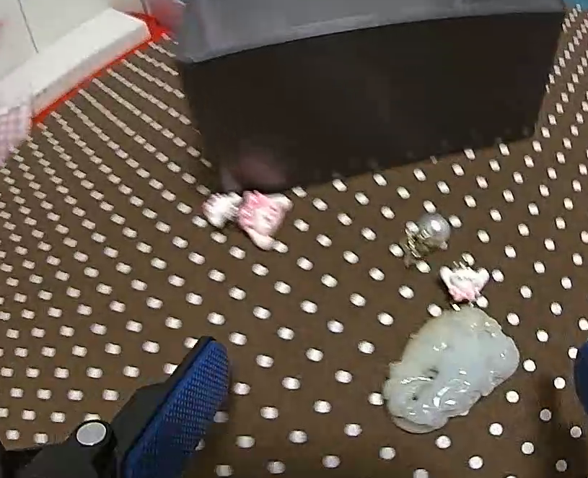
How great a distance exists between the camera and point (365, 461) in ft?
0.38

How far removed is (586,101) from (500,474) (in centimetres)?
18.8

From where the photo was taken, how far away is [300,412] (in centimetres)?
12.6

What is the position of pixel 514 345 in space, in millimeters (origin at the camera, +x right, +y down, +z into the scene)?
(64, 33, 118)

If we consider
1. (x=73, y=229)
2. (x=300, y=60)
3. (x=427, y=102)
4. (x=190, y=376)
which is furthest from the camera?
(x=73, y=229)

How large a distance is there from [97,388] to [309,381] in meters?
0.08

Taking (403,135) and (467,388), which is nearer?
(467,388)

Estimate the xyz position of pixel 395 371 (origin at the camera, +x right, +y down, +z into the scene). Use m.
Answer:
(0.028, 0.038, 0.122)

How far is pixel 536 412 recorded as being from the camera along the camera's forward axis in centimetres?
11.1

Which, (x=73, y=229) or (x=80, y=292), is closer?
(x=80, y=292)

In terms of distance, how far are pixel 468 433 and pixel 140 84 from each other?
0.813 ft

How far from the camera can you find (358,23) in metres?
0.12

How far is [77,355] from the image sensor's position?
15.0 cm

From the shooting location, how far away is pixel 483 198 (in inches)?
6.30

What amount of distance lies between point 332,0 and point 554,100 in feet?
0.41

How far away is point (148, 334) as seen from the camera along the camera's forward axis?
15.0 centimetres

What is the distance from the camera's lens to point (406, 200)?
6.53 inches

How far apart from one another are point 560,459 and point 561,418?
1.3cm

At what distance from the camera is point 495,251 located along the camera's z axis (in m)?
0.14

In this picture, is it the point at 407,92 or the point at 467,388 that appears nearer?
the point at 467,388

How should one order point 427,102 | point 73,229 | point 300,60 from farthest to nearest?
point 73,229, point 427,102, point 300,60

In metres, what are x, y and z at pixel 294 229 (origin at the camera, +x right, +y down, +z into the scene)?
(0.000, -0.004, 0.166)

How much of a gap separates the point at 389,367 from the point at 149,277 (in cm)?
9.5
